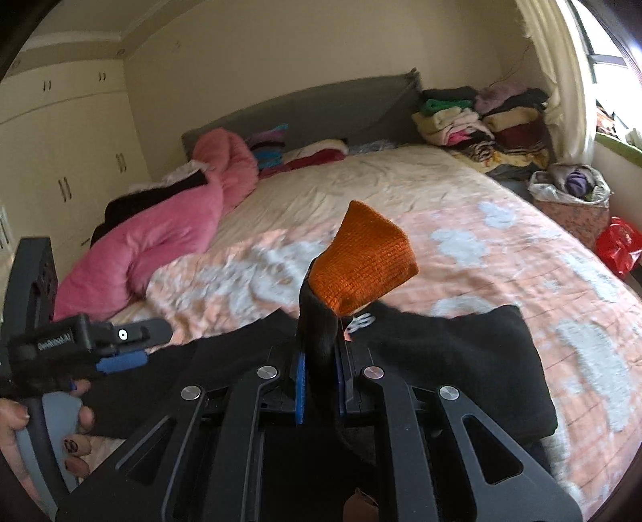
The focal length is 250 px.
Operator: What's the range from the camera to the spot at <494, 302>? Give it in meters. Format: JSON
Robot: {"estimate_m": 0.261}
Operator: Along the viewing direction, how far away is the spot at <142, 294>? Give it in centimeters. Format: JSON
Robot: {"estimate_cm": 51.6}
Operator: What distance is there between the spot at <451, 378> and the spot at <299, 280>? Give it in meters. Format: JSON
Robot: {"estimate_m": 0.293}
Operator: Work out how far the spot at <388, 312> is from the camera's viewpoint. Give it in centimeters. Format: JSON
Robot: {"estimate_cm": 28.9}
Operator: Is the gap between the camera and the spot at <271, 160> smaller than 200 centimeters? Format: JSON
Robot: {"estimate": true}
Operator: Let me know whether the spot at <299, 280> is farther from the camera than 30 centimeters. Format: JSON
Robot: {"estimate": true}
